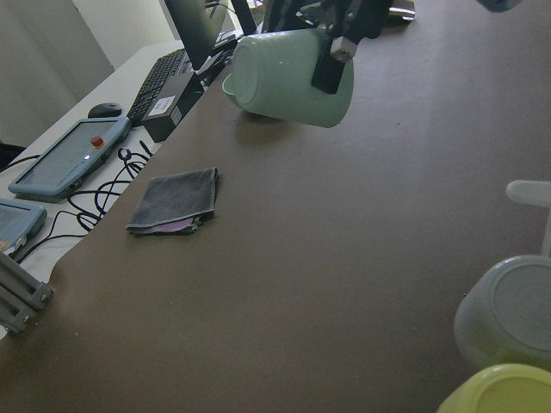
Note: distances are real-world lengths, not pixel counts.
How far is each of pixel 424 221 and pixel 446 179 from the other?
0.073 meters

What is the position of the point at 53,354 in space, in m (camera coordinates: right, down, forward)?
(-0.266, 0.174, 0.479)

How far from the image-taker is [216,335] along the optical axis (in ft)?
1.416

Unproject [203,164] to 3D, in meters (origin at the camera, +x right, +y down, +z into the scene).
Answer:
(-0.122, -0.075, 0.677)

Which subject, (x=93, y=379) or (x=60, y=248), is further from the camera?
(x=60, y=248)

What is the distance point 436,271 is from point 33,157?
3.773ft

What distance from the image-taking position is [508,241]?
406mm

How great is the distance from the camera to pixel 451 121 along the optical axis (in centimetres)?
56.6

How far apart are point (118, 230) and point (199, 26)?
22.23 inches

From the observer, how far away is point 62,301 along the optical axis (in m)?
0.539

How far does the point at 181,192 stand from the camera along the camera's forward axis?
624mm

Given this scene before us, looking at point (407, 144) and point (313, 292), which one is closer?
point (313, 292)

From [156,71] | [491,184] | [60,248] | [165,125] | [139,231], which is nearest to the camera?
[491,184]

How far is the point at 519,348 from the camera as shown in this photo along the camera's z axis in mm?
192

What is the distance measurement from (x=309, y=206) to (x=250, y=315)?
0.168 metres

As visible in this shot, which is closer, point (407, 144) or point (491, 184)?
point (491, 184)

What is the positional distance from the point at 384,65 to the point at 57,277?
25.52 inches

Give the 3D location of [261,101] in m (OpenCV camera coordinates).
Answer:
(-0.011, -0.081, 0.302)

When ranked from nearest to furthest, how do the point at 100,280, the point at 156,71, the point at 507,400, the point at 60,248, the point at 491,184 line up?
the point at 507,400 < the point at 491,184 < the point at 100,280 < the point at 60,248 < the point at 156,71

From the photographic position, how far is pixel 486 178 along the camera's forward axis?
0.473m

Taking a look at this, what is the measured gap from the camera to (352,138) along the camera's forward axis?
0.605 metres

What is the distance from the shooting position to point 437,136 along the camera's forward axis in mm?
552

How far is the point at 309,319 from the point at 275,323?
3.7 cm
